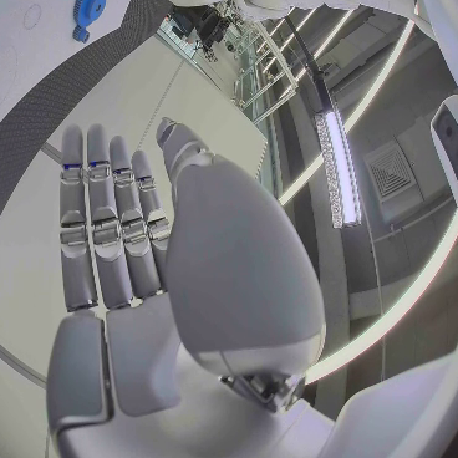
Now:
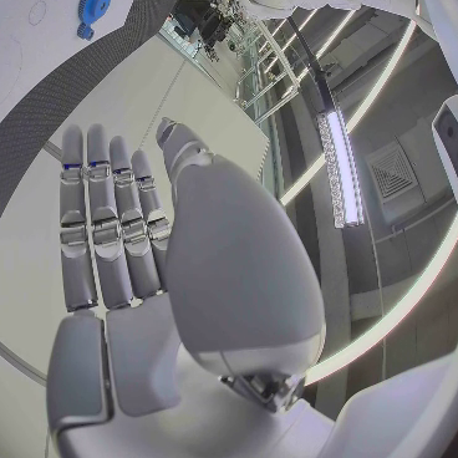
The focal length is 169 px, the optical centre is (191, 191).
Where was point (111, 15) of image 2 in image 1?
[107, 17]
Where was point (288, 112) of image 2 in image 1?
[286, 112]
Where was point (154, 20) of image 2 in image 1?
[152, 20]
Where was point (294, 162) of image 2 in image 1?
[292, 161]
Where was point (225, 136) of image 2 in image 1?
[223, 136]
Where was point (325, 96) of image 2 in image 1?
[323, 96]
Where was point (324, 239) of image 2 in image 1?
[322, 239]
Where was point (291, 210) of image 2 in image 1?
[290, 210]
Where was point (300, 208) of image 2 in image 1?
[299, 208]
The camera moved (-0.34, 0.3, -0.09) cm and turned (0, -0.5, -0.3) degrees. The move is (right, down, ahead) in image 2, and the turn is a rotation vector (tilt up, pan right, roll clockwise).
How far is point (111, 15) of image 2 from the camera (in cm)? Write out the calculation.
Same point in image 1: (107, 17)
Lens distortion: too large to triangulate
Depth by eye ≈ 24.0 cm
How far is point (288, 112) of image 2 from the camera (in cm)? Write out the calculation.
Same point in image 1: (286, 112)
Lens distortion: too large to triangulate
Depth by eye ≈ 292.1 cm
